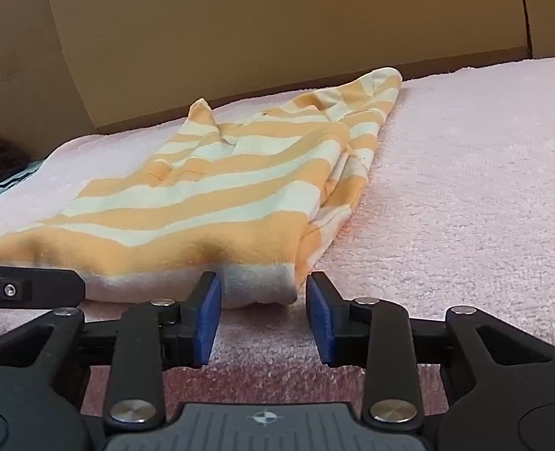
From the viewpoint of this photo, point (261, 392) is 144 millimetres away.
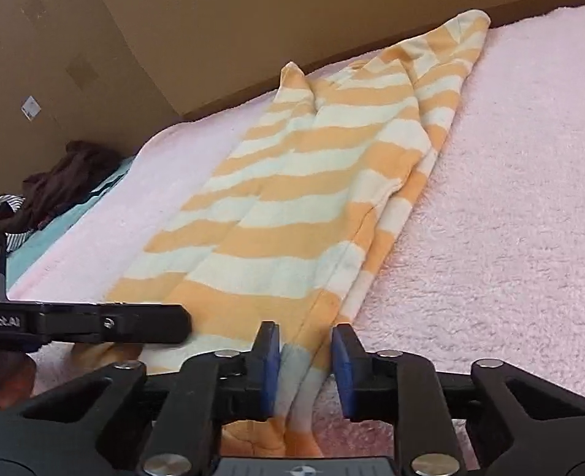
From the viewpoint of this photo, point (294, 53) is 509 millimetres away.
